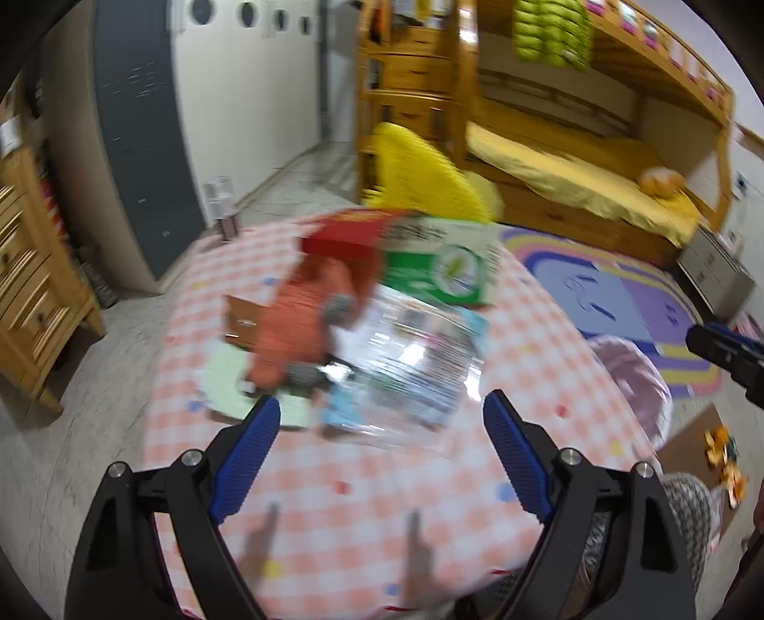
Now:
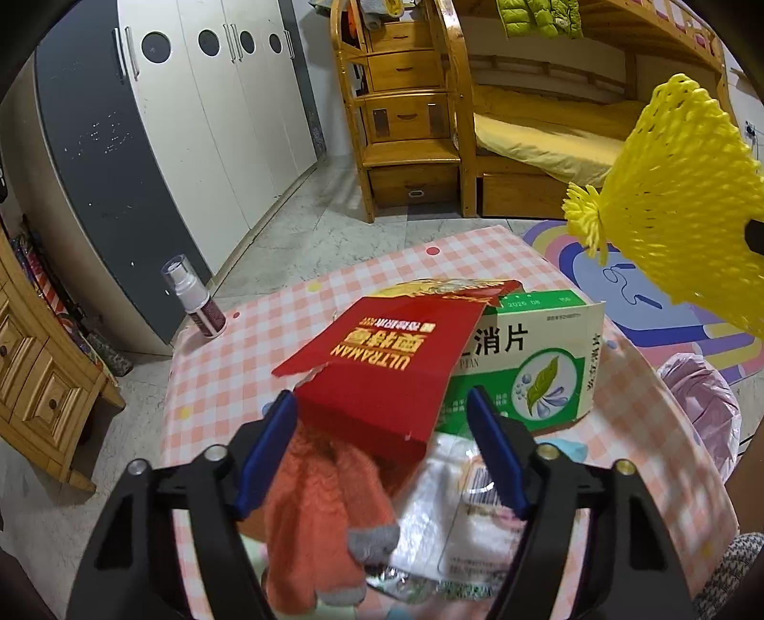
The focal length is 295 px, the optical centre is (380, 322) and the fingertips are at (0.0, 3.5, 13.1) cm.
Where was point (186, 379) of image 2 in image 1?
[202, 266]
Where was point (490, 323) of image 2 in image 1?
[419, 222]
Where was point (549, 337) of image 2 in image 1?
[459, 239]
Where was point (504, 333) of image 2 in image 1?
[430, 230]
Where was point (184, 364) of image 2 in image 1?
[201, 258]
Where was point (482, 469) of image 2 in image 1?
[410, 309]
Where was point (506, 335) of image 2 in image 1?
[431, 232]
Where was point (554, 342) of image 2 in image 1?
[462, 243]
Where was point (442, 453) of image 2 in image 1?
[384, 296]
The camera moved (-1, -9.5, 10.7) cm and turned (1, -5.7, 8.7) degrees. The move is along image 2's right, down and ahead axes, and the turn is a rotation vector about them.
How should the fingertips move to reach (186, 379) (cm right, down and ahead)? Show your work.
Match in image 1: (202, 266)
Lens distortion: too large to triangulate
Depth by eye ≈ 25.5 cm
Right of the camera ≈ -20.3 cm
Down from the camera ≈ 6.0 cm
Offset = (right, down, depth) − fingertips = (-20.3, 6.0, 25.5) − (0.0, 3.5, 13.1) = (-20.3, 2.5, 12.4) cm
Between the fingers? no
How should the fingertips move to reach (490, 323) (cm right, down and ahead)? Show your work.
Match in image 1: (419, 222)
Lens distortion: too large to triangulate
Depth by eye ≈ 15.3 cm
Right of the camera ≈ 6.0 cm
Down from the camera ≈ 0.0 cm
Offset = (right, down, depth) − fingertips = (6.0, 0.0, 15.3) − (0.0, 3.5, 13.1) = (6.0, -3.5, 2.2) cm
Between the fingers? no
